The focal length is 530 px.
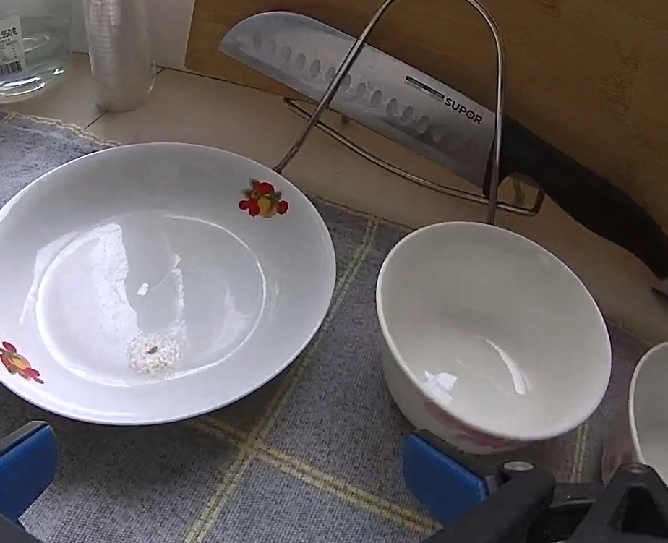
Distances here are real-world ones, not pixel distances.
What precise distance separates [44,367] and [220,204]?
0.136m

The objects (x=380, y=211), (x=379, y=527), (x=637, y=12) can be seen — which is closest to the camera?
(x=379, y=527)

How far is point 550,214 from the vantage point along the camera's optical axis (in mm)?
361

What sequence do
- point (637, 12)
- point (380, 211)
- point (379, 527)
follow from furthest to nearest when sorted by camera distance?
point (380, 211), point (637, 12), point (379, 527)

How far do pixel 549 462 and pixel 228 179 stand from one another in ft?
0.752

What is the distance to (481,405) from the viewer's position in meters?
0.243

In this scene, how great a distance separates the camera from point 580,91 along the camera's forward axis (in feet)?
0.867

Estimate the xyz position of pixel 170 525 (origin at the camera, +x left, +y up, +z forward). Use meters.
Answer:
(0.062, -0.101, 0.189)

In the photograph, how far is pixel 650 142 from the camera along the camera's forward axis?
261 millimetres

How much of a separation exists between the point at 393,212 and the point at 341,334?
0.101 m

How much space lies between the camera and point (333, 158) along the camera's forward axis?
36.4 centimetres

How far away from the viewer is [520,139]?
269 millimetres

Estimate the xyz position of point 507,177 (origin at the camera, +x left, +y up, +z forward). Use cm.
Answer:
(-9.8, 5.2, 28.7)

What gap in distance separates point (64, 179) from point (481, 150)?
23.6 centimetres

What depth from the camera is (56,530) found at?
176mm

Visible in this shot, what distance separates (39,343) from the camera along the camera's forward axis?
22.6 centimetres

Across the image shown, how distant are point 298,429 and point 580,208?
0.615 ft

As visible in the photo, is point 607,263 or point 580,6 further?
point 607,263

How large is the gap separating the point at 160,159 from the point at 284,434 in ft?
0.575

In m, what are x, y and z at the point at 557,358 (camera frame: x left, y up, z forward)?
(-0.108, -0.039, 0.240)

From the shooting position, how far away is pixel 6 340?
21.0 centimetres

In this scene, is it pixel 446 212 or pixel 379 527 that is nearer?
pixel 379 527

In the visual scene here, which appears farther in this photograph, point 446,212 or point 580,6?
point 446,212
